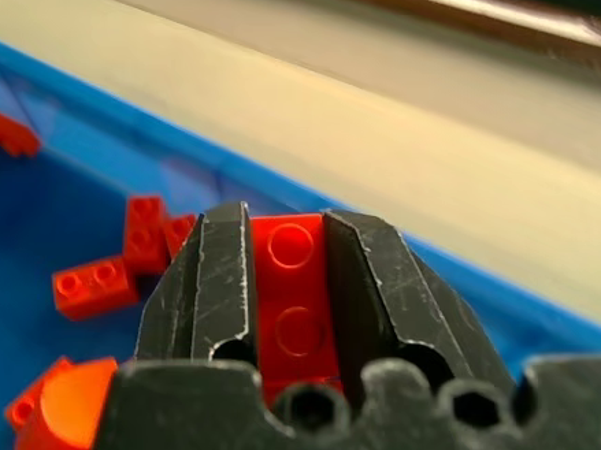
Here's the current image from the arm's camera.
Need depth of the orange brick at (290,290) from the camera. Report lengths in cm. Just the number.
10.2

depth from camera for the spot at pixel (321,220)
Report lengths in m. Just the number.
0.107

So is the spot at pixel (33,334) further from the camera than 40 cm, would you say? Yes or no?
no

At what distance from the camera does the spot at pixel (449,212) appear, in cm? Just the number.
23.0

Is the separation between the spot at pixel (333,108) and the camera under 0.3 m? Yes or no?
yes

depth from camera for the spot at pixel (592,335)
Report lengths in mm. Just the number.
161

